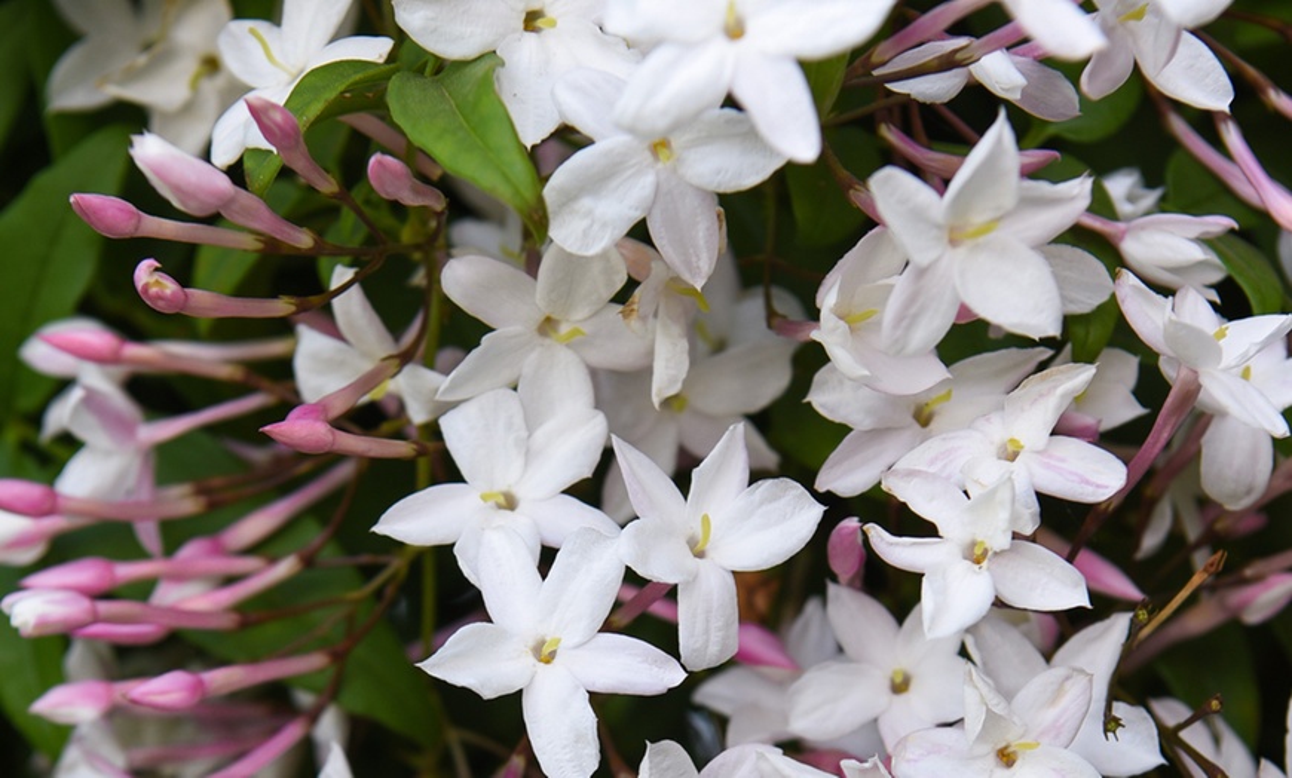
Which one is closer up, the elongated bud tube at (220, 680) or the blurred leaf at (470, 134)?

blurred leaf

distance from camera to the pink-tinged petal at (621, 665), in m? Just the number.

0.160

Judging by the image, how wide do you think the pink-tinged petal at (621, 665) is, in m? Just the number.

0.005

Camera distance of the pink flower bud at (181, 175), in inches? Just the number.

6.2

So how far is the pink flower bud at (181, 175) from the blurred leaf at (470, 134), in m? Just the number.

0.024

